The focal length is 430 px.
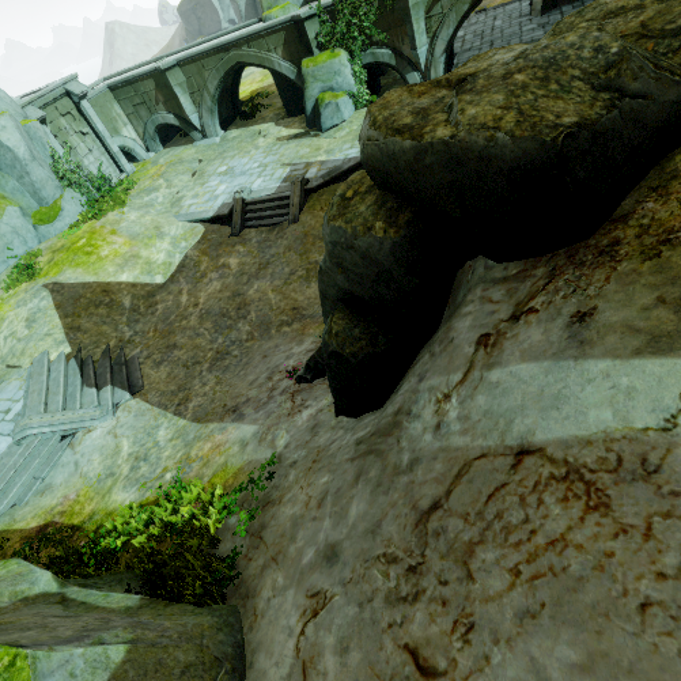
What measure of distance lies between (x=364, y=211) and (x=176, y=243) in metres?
16.2

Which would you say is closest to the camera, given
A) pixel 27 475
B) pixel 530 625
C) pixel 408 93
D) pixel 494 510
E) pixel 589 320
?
pixel 530 625

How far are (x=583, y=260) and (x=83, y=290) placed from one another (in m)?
18.6

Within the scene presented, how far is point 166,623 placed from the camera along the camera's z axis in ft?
15.5

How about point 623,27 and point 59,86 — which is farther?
point 59,86

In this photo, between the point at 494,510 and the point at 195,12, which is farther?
the point at 195,12

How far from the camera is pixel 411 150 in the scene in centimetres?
427

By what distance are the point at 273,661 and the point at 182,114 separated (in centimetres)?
2978

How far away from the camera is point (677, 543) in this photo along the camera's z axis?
8.28 ft

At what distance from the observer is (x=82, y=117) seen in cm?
2449

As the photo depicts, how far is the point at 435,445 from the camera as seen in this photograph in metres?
4.20

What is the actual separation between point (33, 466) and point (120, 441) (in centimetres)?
239

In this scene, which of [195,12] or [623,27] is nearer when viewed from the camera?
[623,27]

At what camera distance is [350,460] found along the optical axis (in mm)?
5493

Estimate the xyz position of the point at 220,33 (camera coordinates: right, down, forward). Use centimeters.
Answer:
(-741, -1899, 2527)

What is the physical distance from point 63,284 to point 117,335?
4108mm

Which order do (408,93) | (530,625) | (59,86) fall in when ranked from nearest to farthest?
(530,625), (408,93), (59,86)

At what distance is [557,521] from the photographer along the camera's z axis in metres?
2.99

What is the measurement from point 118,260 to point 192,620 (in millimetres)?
17114

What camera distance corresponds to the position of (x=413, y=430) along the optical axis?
465cm

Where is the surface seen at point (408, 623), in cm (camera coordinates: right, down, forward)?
(51, 213, 349)

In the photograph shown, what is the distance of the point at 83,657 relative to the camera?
3.80 meters

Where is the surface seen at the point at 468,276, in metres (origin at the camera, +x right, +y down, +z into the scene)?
(1.46, -0.75, 5.04)
